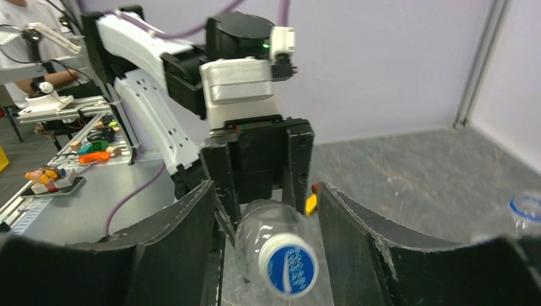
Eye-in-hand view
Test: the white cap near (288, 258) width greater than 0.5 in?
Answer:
yes
